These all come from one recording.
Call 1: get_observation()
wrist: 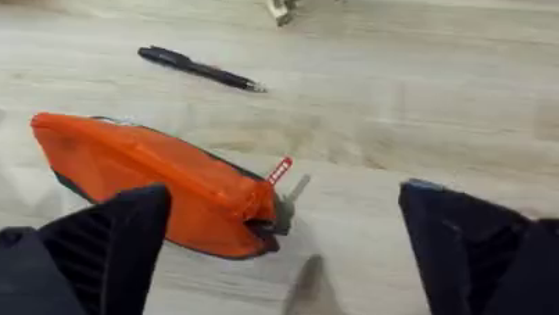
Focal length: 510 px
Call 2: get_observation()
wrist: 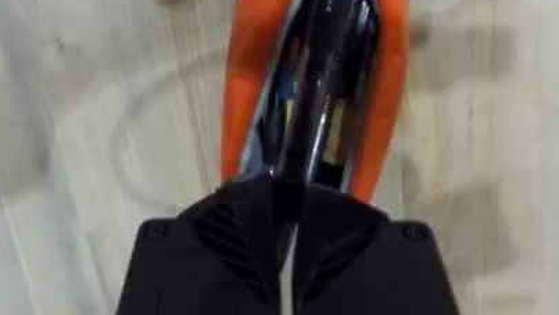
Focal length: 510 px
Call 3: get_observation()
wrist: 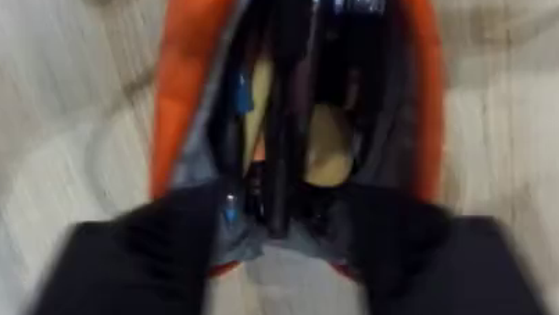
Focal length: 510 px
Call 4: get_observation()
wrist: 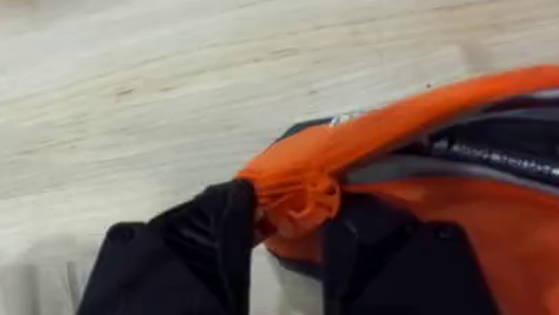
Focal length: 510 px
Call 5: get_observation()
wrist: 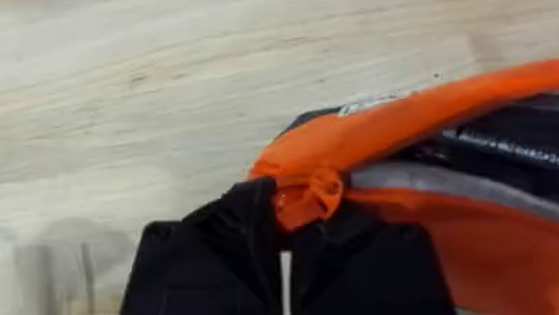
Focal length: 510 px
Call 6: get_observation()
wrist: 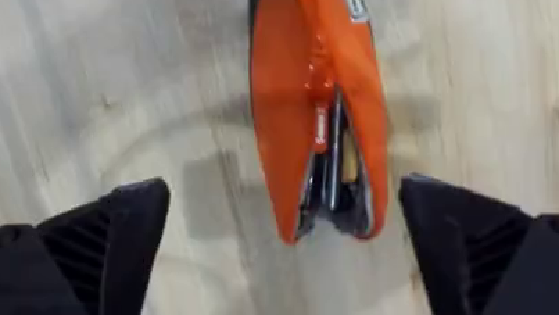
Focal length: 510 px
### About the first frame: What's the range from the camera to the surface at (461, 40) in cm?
49.5cm.

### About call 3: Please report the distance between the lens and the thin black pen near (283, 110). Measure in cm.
22.7cm.

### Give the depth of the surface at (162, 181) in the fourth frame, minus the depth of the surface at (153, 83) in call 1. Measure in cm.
-22.6cm.

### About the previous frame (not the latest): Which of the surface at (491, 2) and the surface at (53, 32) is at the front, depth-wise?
The surface at (491, 2).

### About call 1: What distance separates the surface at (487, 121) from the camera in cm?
46.5cm.

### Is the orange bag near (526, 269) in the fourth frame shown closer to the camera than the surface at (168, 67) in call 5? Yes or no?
Yes.

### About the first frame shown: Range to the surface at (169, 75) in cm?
52.9cm.

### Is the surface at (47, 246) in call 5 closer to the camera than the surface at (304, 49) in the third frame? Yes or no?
No.

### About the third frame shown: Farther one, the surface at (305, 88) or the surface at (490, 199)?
The surface at (490, 199).

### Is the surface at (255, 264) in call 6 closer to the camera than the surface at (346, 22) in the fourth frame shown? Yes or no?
No.

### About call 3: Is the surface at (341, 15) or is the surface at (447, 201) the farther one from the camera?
The surface at (447, 201).

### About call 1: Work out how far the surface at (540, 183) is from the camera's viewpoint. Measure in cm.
44.0cm.

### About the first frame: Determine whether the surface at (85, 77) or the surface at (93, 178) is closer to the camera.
The surface at (93, 178).

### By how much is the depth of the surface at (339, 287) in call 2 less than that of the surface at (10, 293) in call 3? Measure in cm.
17.5cm.

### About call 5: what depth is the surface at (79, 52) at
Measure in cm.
34.0cm.

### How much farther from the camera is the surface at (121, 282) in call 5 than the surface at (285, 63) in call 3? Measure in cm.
9.6cm.

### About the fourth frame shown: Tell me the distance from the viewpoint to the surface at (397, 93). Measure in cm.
26.2cm.

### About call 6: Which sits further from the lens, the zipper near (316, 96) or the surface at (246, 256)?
The surface at (246, 256).

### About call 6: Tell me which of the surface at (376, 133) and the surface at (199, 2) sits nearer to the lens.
The surface at (376, 133).

